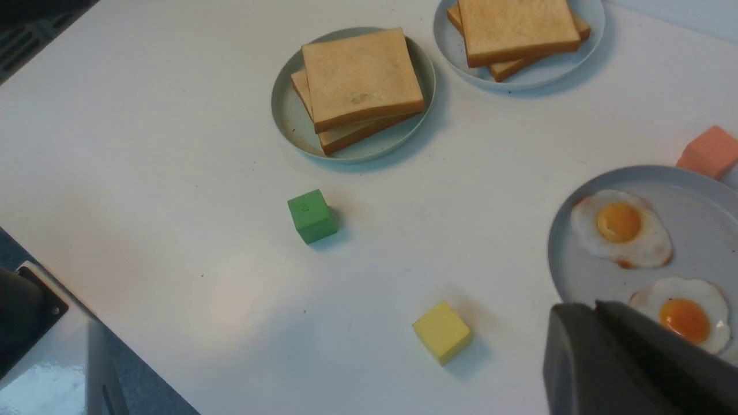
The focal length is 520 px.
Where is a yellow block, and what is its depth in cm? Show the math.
Position in the image: (441, 330)
Edge pixels: (426, 313), (459, 351)
Size in pixels = √((459 - 426)² + (351 - 313)²) = 50 px
Actual size ≈ 4.2 cm
Distance from the camera = focal length × actual size / size in pixels = 520 × 4.2 / 50 = 43.7 cm
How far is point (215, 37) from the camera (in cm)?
69.5
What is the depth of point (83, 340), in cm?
52.2
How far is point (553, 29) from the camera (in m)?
0.56
